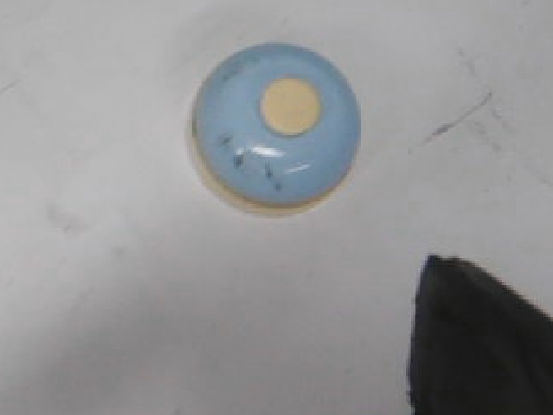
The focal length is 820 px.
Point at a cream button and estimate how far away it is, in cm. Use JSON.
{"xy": [289, 108], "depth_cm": 26.8}
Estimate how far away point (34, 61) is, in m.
0.310
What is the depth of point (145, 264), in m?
0.295
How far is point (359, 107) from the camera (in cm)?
31.6
